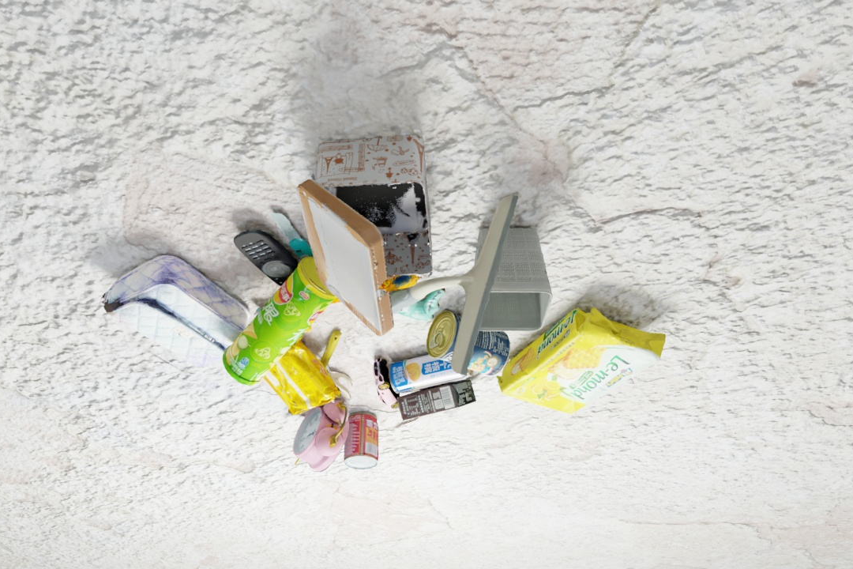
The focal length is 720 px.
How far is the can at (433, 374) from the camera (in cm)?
121.5
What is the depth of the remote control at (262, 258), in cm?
100.2
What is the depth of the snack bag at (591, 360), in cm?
116.8
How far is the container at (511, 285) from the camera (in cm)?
95.6
